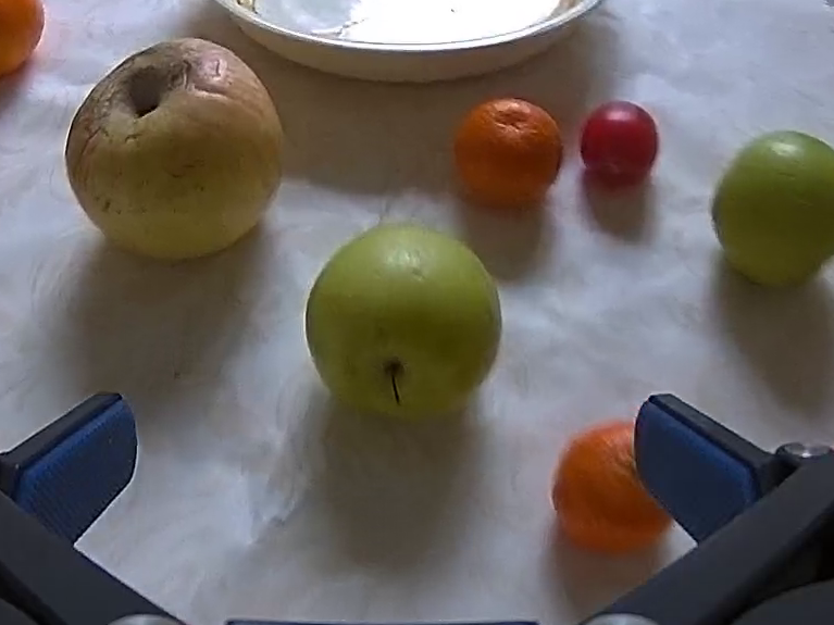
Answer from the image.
[request] Does dragging the red tomato near (619, 137) leftward take it away from the middle of the image?
[reply] No.
[request] Photographed from the same distance, which would take up more pixels in the image, the red tomato near (619, 137) or the green apple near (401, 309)?
[reply] The green apple.
[request] In a frame centered on the red tomato near (619, 137) with image x pointing right, is the x coordinate of the green apple positive or negative?
[reply] Negative.
[request] If a loop walks image rows from top to bottom, which of the green apple or the red tomato near (619, 137) does it hit first?
[reply] The red tomato.
[request] If the picture were flipped upside down, would the red tomato near (619, 137) be below the green apple?
[reply] Yes.
